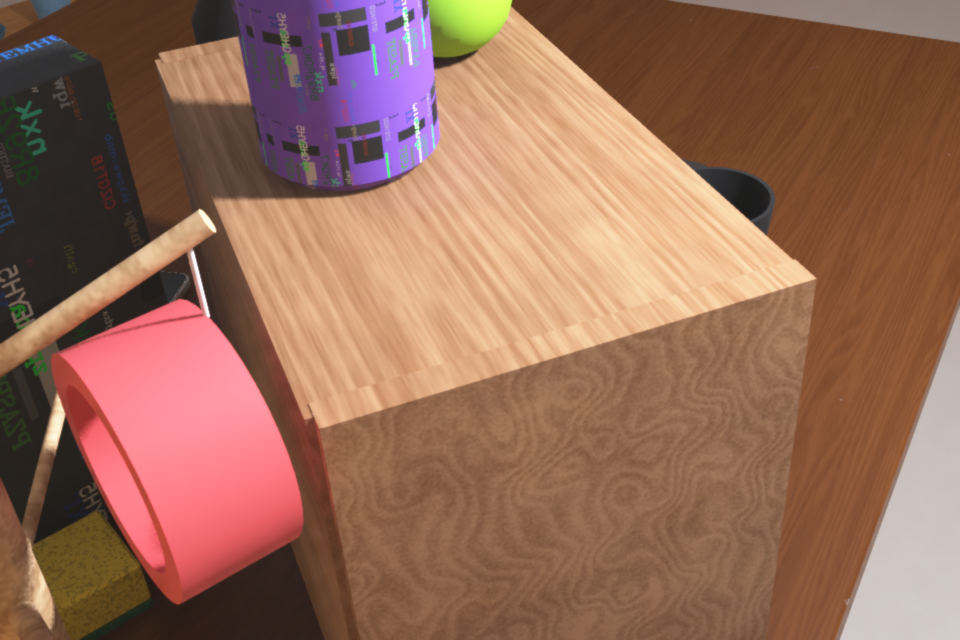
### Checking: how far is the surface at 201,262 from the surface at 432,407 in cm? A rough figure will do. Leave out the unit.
57

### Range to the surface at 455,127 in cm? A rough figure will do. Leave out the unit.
59

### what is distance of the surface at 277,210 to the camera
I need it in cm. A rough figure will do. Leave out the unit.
53

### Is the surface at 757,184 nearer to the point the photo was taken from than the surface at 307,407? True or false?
False.

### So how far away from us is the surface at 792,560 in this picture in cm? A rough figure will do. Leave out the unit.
67

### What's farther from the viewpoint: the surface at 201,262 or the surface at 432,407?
surface at 201,262

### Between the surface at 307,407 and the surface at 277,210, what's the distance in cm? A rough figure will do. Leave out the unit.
14

